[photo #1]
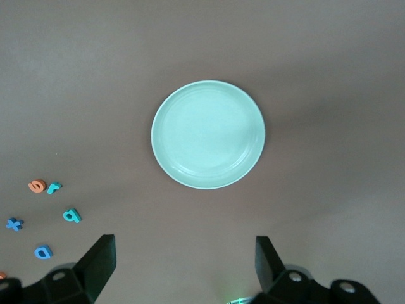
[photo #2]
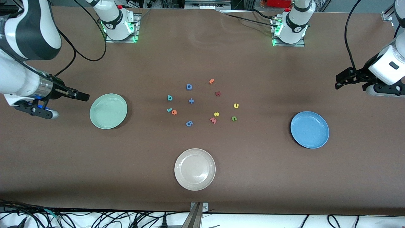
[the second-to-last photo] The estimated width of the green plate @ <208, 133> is 0.200 metres.
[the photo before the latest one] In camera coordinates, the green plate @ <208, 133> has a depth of 0.446 metres.
